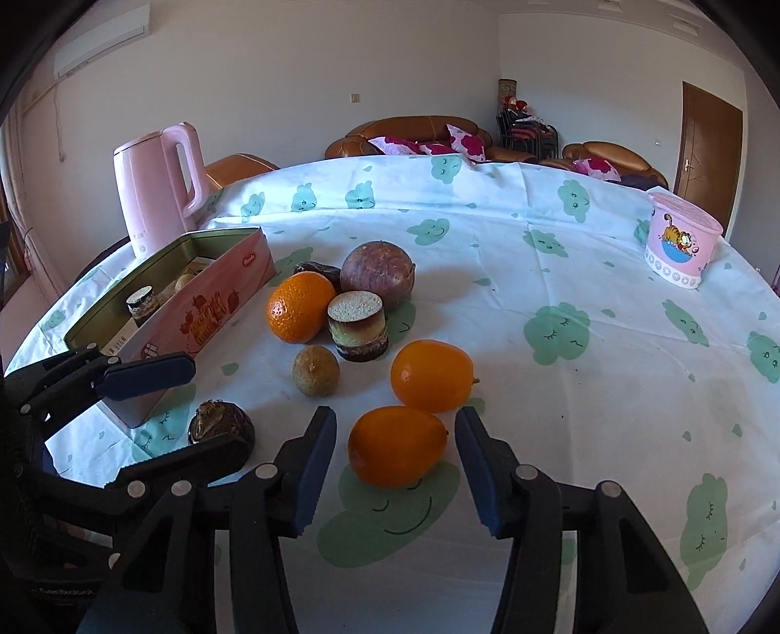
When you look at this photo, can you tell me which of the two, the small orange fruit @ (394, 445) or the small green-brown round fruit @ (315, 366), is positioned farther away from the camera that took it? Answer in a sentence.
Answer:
From the camera's viewpoint, the farther of the small orange fruit @ (394, 445) and the small green-brown round fruit @ (315, 366) is the small green-brown round fruit.
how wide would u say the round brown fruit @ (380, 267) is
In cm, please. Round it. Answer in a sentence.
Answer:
Side to side, the width of the round brown fruit @ (380, 267) is about 5 cm.
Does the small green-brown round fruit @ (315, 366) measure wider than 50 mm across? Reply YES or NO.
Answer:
NO.
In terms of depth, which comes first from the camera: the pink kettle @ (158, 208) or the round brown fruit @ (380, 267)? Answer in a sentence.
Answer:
Out of the pink kettle @ (158, 208) and the round brown fruit @ (380, 267), closest to the camera is the round brown fruit.
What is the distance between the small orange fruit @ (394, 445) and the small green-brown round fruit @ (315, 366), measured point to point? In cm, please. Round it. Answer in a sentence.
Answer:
In the real scene, the small orange fruit @ (394, 445) and the small green-brown round fruit @ (315, 366) are separated by 6 cm, point to point.
